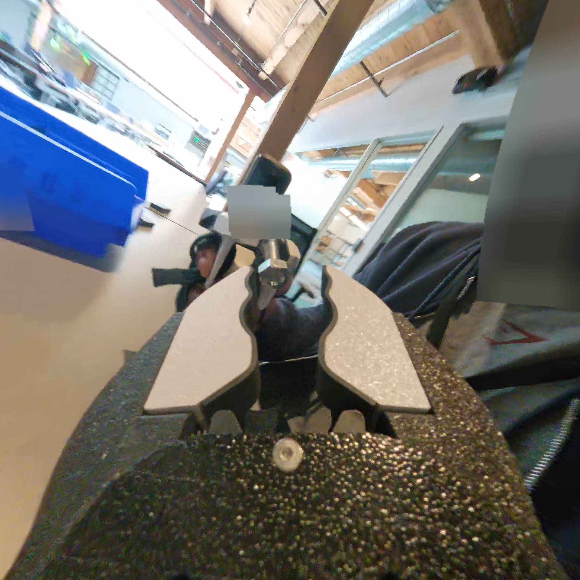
> distance camera the nut at (272, 272)
Use a full sentence.
The z-distance from the camera to the nut at (272, 272) is 12.9 centimetres.
> At what distance from the camera does the bolt at (273, 249) appear? Use a full sentence.
From where the picture was taken, the bolt at (273, 249) is about 13.5 centimetres away.
> Estimate the extra distance from the camera to the surface at (273, 135) compared with the surface at (177, 394). Use a full sentence.
From the viewpoint, the surface at (273, 135) is farther than the surface at (177, 394) by approximately 155.9 centimetres.
> Estimate the depth separation of the surface at (355, 199) relative to the surface at (315, 407). Use a full sentence.
Depth-wise, the surface at (355, 199) exceeds the surface at (315, 407) by 343.6 centimetres.
> State how much farther from the camera the surface at (178, 303) is than the surface at (248, 385). Use a full sentence.
The surface at (178, 303) is farther from the camera than the surface at (248, 385) by 17.6 centimetres.
> Between the nut at (272, 272) and the surface at (248, 385), how far is it? Use a full sentence.
The vector from the surface at (248, 385) to the nut at (272, 272) has a length of 6.9 centimetres.
> How far from the bolt at (273, 249) is the surface at (315, 407)? Use a full sentence.
As the crow flies, the surface at (315, 407) to the bolt at (273, 249) is 24.1 centimetres.
> does the camera sit more than 6 centimetres from the surface at (339, 574)
Answer yes or no.
No
